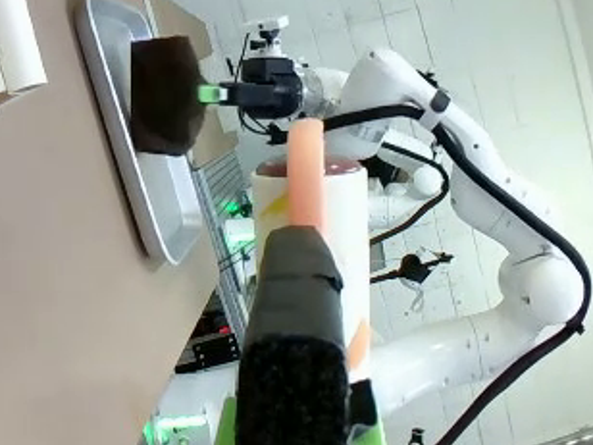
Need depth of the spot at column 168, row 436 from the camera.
~1078 mm.
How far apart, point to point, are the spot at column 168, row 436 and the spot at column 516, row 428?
~3677 mm.
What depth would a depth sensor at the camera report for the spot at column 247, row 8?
~3798 mm.
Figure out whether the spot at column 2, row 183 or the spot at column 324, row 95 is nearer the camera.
The spot at column 2, row 183.
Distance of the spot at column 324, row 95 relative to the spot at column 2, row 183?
~645 mm.
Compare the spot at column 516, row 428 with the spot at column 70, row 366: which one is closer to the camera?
The spot at column 70, row 366.
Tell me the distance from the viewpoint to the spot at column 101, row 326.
~642 mm.
